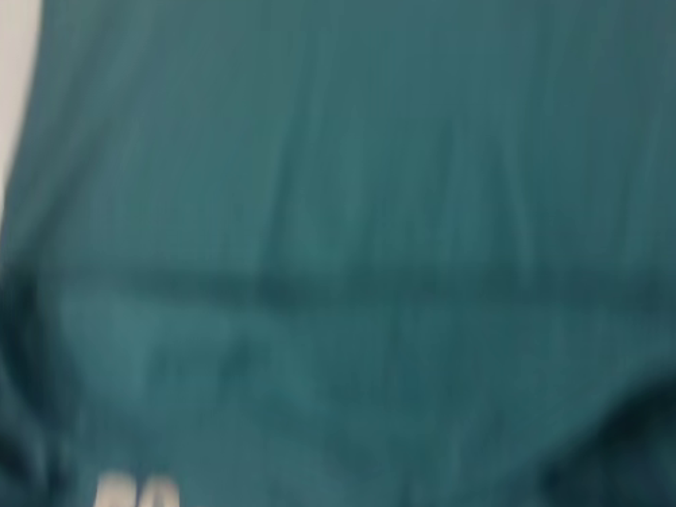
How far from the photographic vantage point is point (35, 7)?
62.7 cm

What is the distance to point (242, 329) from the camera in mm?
384

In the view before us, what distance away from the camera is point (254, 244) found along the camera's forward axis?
0.395 metres

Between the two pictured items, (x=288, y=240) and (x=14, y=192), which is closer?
(x=288, y=240)

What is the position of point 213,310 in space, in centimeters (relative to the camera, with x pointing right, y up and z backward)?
(-6.1, -2.8, -40.0)

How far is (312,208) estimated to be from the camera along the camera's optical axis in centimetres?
37.4

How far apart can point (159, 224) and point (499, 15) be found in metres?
0.223

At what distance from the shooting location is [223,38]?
44.8 centimetres

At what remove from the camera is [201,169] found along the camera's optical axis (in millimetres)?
438

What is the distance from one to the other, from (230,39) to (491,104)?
179mm

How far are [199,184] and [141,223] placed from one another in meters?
0.052

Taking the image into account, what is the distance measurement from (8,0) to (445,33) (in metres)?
0.459

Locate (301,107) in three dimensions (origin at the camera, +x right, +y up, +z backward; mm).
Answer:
(-17, 70, -393)

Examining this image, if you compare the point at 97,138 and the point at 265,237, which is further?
the point at 97,138

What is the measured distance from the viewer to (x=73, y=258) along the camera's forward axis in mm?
507

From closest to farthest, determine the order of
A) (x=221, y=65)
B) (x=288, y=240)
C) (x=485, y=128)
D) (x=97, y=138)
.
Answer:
(x=485, y=128) < (x=288, y=240) < (x=221, y=65) < (x=97, y=138)

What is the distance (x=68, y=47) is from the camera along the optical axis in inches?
22.29

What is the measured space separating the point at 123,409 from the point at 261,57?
0.198 meters

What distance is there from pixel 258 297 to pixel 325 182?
0.205ft

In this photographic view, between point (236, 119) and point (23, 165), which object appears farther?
point (23, 165)

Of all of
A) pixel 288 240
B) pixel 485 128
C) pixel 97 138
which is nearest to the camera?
pixel 485 128

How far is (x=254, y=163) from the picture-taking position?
0.408m

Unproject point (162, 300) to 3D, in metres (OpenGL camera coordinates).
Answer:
(-0.092, -0.025, -0.430)
